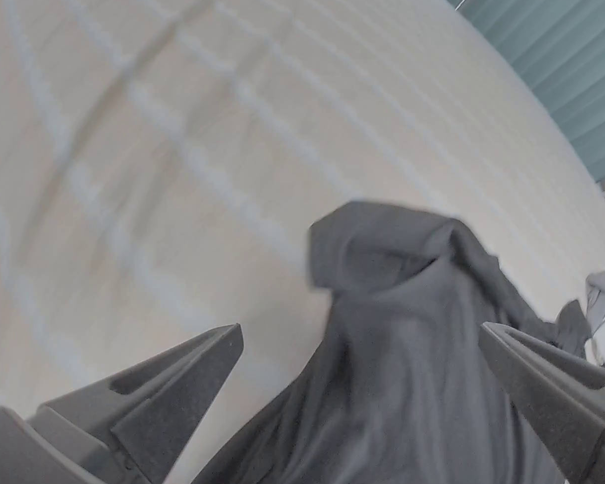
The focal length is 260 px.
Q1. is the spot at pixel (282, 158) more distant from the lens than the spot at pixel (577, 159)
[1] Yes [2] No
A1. [2] No

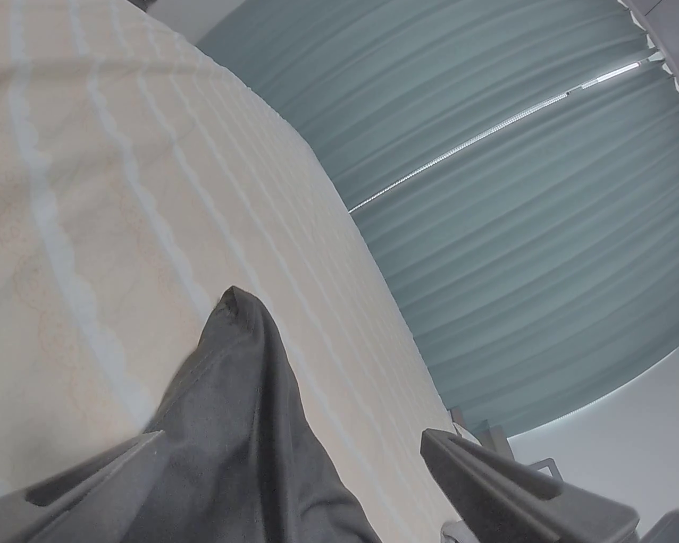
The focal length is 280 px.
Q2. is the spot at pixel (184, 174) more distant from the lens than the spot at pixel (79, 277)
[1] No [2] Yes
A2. [2] Yes

